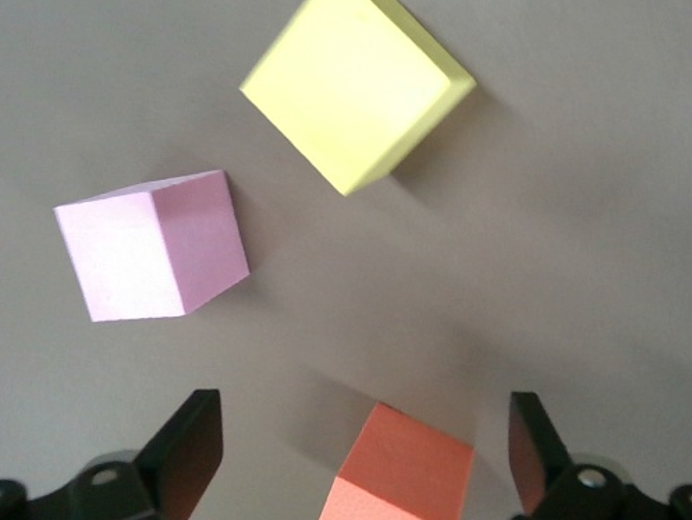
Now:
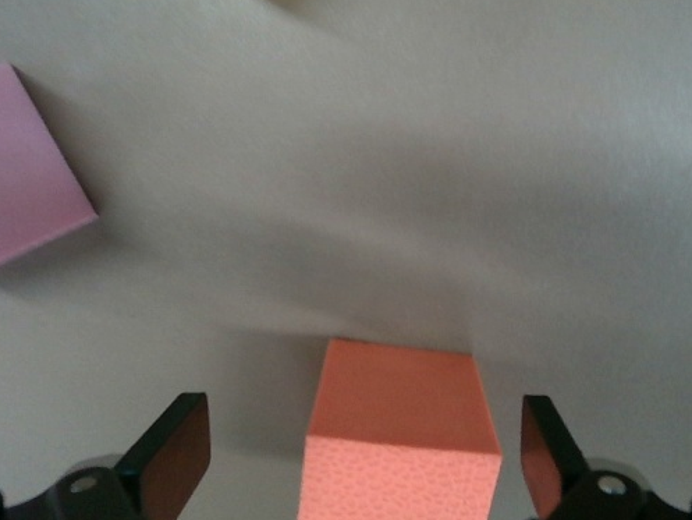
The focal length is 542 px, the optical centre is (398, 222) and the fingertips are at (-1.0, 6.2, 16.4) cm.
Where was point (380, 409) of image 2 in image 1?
[390, 471]
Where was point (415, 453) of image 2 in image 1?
[399, 512]
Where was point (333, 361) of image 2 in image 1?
[373, 421]
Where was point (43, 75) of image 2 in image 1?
[241, 182]
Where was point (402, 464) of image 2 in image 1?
[389, 515]
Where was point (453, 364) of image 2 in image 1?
[455, 451]
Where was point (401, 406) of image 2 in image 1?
[404, 473]
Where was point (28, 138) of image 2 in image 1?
[223, 223]
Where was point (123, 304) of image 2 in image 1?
[252, 332]
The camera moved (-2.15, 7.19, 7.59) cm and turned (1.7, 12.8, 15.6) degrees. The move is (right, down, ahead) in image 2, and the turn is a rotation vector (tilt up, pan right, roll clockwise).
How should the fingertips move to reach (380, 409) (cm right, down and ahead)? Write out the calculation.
Match in image 1: (390, 471)
Lens distortion: small
Without the rotation = (390, 471) rotated by (-1.7, -12.8, -15.6) degrees = (340, 504)
Shift in y = 504 - 409 = 95 px
Pixels from centre = 504 - 222 = 282 px
Depth = (focal length * move down - pixels from centre * move ahead) / shift = (542 * 7.19 - 282 * 7.59) / 95 = (3896.98 - 2140.38) / 95 = 1756.6 / 95 = 18.5 cm
Right of the camera = (x - centre x) * depth / focal length = (380 - 398) * 18.5 / 542 = -0.6 cm
Down from the camera = (y - centre y) * depth / focal length = (409 - 222) * 18.5 / 542 = 6.4 cm
From the fingertips = (right, down, depth) - fingertips = (-0.6, 6.4, 18.5) - (-1.0, 6.2, 16.4) = (0.4, 0.2, 2.1) cm
Between the fingers? no
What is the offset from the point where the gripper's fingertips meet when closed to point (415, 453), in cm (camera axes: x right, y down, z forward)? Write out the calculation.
Match in image 1: (399, 512)
Lens distortion: small
Without the rotation = (399, 512) rotated by (-1.7, -12.8, -15.6) degrees = (360, 541)
Shift in y = 541 - 453 = 88 px
Pixels from centre = 541 - 222 = 319 px
Depth = (focal length * move down - pixels from centre * move ahead) / shift = (542 * 7.19 - 319 * 7.59) / 88 = (3896.98 - 2421.21) / 88 = 1475.77 / 88 = 16.8 cm
Right of the camera = (x - centre x) * depth / focal length = (415 - 398) * 16.8 / 542 = 0.5 cm
Down from the camera = (y - centre y) * depth / focal length = (453 - 222) * 16.8 / 542 = 7.2 cm
From the fingertips = (right, down, depth) - fingertips = (0.5, 7.2, 16.8) - (-1.0, 6.2, 16.4) = (1.5, 1.0, 0.4) cm
Between the fingers? maybe
